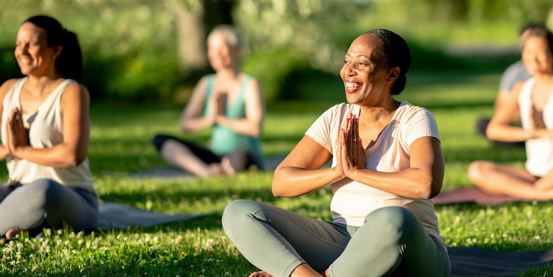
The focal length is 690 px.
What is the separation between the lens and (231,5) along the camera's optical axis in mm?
18641

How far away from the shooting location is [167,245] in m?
4.71

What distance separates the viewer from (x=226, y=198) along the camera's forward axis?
279 inches

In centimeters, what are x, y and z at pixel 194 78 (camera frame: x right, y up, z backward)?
(-236, 171, -1973)

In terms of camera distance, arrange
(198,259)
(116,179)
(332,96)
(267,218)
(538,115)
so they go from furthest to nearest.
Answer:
(332,96) → (116,179) → (538,115) → (198,259) → (267,218)

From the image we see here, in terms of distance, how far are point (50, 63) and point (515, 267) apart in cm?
364

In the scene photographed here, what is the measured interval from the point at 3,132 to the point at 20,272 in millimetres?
1472

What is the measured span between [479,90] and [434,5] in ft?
44.6

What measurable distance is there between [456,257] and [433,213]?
837 millimetres

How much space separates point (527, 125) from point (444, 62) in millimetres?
31160

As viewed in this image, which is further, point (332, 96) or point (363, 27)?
point (363, 27)

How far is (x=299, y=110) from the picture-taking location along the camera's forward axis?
1941 cm

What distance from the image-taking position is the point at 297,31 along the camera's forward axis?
65.2 feet

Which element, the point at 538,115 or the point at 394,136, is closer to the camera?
the point at 394,136

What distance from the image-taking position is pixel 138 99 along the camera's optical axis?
2036cm

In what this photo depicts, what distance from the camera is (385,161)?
379 centimetres

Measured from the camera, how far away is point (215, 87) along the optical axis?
855 cm

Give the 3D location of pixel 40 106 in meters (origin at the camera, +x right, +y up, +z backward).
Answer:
(-1.80, 0.24, -5.24)

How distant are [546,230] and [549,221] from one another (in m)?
0.43

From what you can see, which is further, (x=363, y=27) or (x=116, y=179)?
(x=363, y=27)

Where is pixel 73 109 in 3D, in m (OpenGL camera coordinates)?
(-1.52, 0.22, -5.16)

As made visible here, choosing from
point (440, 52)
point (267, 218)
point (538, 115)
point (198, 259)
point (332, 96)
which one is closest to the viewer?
point (267, 218)

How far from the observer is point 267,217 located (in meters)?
3.74
